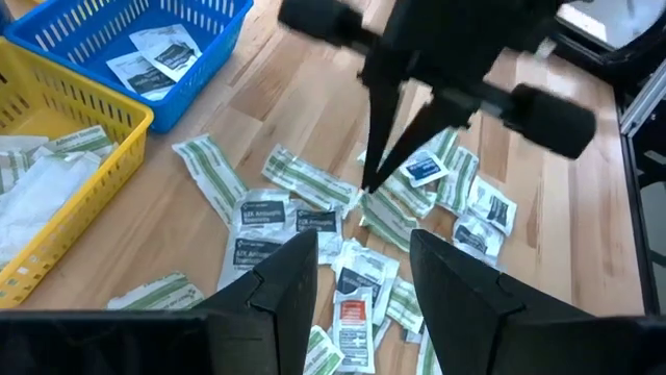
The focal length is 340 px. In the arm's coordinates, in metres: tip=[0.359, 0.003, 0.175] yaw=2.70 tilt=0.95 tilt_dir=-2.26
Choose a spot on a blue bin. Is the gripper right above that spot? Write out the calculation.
Blue bin: pixel (75, 31)
Going straight down, the gripper lands at: (277, 333)
Gap right in the image ~ -0.189 m
Gap up in the image ~ 0.206 m
Image right, in the arm's axes = (cos(yaw), sin(yaw)) = (cos(2.70), sin(2.70)) = (-0.904, 0.427)
Image up, in the arm's axes = (-sin(yaw), cos(yaw)) = (-0.427, -0.904)
Move = gap right * image right + gap up * image up = -0.189 * (-0.904, 0.427) + 0.206 * (-0.427, -0.904) = (0.083, -0.267) m
New position = tip + move = (0.359, 0.003) + (0.083, -0.267) = (0.442, -0.264) m
Distance to move = sqrt(0.083**2 + (-0.267)**2) = 0.280 m
Lined up (within 0.02 m)? 0.280 >= 0.02, so no
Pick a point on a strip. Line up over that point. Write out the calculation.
Strip: pixel (221, 185)
Going straight down, the gripper lands at: (277, 333)
Gap right in the image ~ -0.058 m
Gap up in the image ~ 0.110 m
Image right, in the arm's axes = (cos(yaw), sin(yaw)) = (cos(2.70), sin(2.70)) = (-0.904, 0.427)
Image up, in the arm's axes = (-sin(yaw), cos(yaw)) = (-0.427, -0.904)
Move = gap right * image right + gap up * image up = -0.058 * (-0.904, 0.427) + 0.110 * (-0.427, -0.904) = (0.005, -0.124) m
New position = tip + move = (0.359, 0.003) + (0.005, -0.124) = (0.364, -0.121) m
Distance to move = sqrt(0.005**2 + (-0.124)**2) = 0.124 m
Lined up to begin with (within 0.02 m)? 0.124 >= 0.02, so no
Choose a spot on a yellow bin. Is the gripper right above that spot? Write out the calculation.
Yellow bin: pixel (54, 103)
Going straight down, the gripper lands at: (277, 333)
Gap right in the image ~ -0.189 m
Gap up in the image ~ 0.149 m
Image right, in the arm's axes = (cos(yaw), sin(yaw)) = (cos(2.70), sin(2.70)) = (-0.904, 0.427)
Image up, in the arm's axes = (-sin(yaw), cos(yaw)) = (-0.427, -0.904)
Move = gap right * image right + gap up * image up = -0.189 * (-0.904, 0.427) + 0.149 * (-0.427, -0.904) = (0.107, -0.215) m
New position = tip + move = (0.359, 0.003) + (0.107, -0.215) = (0.466, -0.212) m
Distance to move = sqrt(0.107**2 + (-0.215)**2) = 0.240 m
Lined up (within 0.02 m)? 0.240 >= 0.02, so no
